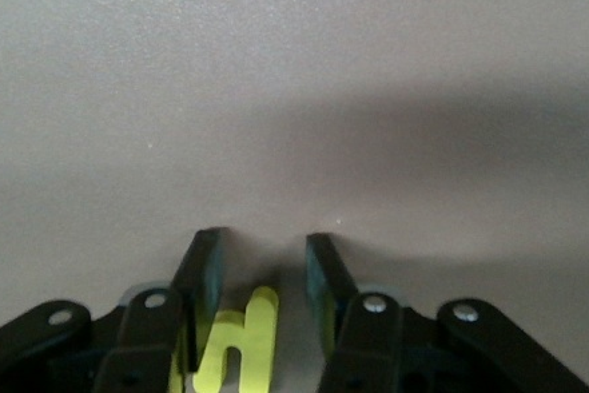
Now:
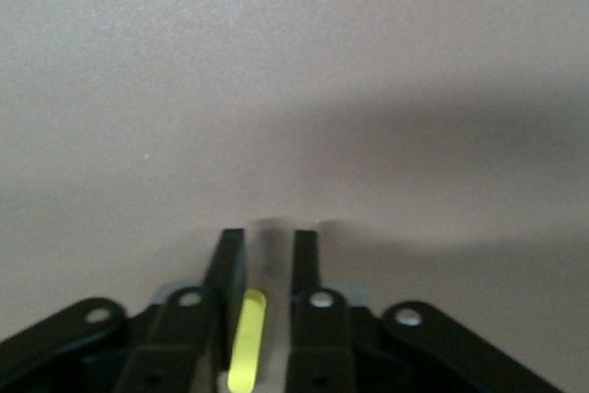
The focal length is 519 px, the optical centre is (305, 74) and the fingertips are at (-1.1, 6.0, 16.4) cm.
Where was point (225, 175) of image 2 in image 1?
[236, 168]
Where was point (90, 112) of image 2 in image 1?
[89, 96]
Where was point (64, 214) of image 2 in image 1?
[61, 207]
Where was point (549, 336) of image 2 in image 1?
out of view
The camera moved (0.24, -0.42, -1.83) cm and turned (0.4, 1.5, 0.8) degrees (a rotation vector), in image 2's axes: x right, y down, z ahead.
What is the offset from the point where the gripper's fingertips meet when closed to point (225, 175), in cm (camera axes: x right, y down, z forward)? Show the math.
In image 1: (236, 168)
Lens distortion: small
With the camera's turn undone = (236, 168) rotated by (-0.4, -1.5, -0.8) degrees = (223, 173)
Shift in x = 223 - 225 = -2 px, too small to triangulate
Depth by eye: about 17.6 cm
Right of the camera = (x - centre x) * depth / focal length = (225 - 305) * 17.6 / 519 = -2.7 cm
Down from the camera = (y - centre y) * depth / focal length = (175 - 74) * 17.6 / 519 = 3.4 cm
Offset = (right, down, depth) - fingertips = (-2.7, 3.4, 17.6) - (-1.1, 6.0, 16.4) = (-1.6, -2.6, 1.2) cm
Between the fingers? no
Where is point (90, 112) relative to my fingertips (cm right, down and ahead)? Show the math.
In image 1: (89, 96)
Lens distortion: small
With the camera's turn undone = (89, 96) rotated by (-0.4, -1.5, -0.8) degrees = (73, 103)
Shift in x = 73 - 90 = -17 px
Pixels from centre = 73 - 305 = -232 px
Depth = (focal length * move right - pixels from centre * move ahead) / shift = (519 * 0.24 - (-232) * (-1.83)) / (-17) = (124.56 - 424.56) / (-17) = -300 / (-17) = 17.6 cm
Right of the camera = (x - centre x) * depth / focal length = (90 - 305) * 17.6 / 519 = -7.3 cm
Down from the camera = (y - centre y) * depth / focal length = (112 - 74) * 17.6 / 519 = 1.3 cm
Offset = (right, down, depth) - fingertips = (-7.3, 1.3, 17.6) - (-1.1, 6.0, 16.4) = (-6.2, -4.7, 1.2) cm
Between the fingers? no
